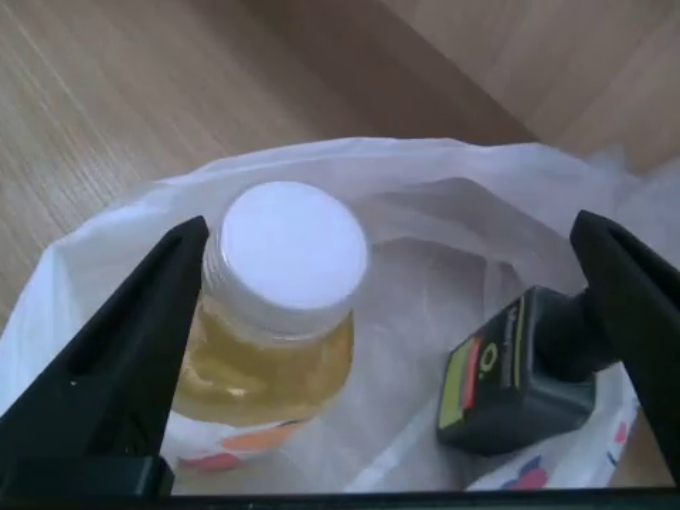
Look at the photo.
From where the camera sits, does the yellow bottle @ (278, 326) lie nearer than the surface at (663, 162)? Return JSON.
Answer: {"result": true}
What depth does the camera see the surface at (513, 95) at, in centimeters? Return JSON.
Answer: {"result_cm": 42.3}
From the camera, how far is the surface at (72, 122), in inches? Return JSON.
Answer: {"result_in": 12.9}
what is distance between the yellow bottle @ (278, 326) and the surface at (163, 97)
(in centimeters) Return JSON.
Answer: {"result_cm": 29.0}
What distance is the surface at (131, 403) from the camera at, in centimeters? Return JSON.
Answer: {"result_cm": 7.9}
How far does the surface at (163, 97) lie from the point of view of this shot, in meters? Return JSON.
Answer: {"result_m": 0.361}
